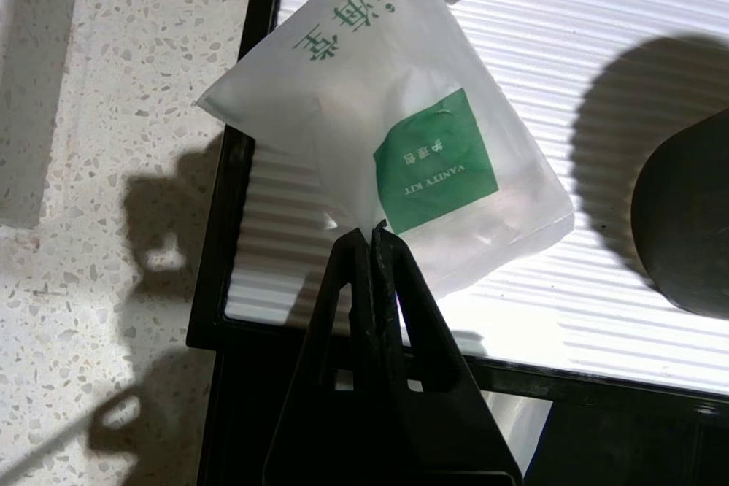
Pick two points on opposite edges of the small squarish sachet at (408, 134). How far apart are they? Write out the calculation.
True span ≈ 5.6 cm
Opposite edges: (348, 210), (475, 52)
Apparent span = √((475 - 348)² + (210 - 52)²) = 203 px
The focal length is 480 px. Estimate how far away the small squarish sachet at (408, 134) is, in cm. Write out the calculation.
Depth = focal length × true span / apparent span = 480 × 5.6 / 203 = 13.2 cm
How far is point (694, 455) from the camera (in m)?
0.204
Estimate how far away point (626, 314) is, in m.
0.154
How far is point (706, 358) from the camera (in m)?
0.151
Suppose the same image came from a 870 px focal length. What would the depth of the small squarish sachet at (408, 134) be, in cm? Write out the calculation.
Depth = focal length × true span / apparent span = 870 × 5.6 / 203 = 24.0 cm
